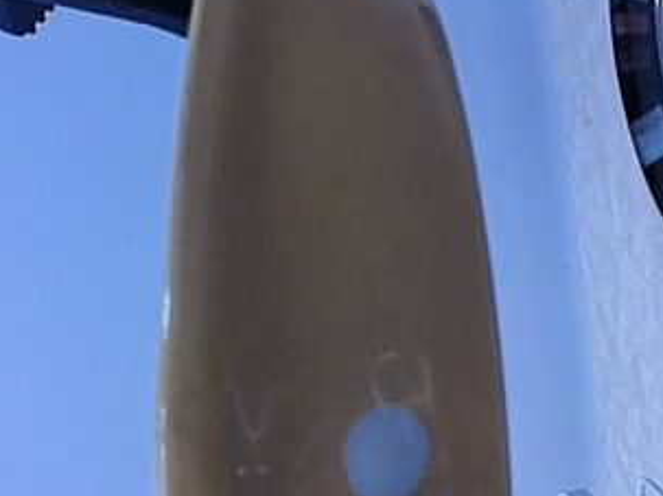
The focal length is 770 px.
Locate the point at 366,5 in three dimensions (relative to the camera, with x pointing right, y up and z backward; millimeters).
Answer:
(3, 24, -74)

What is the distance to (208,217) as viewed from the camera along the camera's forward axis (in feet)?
0.20

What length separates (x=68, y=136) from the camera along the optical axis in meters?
0.62

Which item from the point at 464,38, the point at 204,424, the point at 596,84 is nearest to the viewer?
the point at 204,424

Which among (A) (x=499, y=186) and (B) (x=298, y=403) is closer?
(B) (x=298, y=403)

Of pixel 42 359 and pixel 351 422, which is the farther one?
pixel 42 359

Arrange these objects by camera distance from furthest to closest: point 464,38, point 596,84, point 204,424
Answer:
point 464,38
point 596,84
point 204,424

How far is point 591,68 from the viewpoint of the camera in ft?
1.67

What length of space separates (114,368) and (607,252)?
411 millimetres

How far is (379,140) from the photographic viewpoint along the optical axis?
6.9 cm

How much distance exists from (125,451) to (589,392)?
411mm

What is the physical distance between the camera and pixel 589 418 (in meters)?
0.66

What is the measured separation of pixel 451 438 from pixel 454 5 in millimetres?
604

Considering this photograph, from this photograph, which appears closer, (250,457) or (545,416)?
(250,457)

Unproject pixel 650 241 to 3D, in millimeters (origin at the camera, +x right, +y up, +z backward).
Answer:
(201, 1, -460)

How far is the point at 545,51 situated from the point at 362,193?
60.9 centimetres

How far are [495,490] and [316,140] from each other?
34mm

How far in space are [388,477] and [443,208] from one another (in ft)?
0.08

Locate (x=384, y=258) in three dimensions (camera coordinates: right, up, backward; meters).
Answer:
(0.004, -0.001, -0.066)

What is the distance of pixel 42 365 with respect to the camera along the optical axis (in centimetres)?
64.3

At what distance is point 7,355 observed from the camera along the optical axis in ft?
2.10

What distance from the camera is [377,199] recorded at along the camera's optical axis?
67 mm

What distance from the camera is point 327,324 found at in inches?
2.46
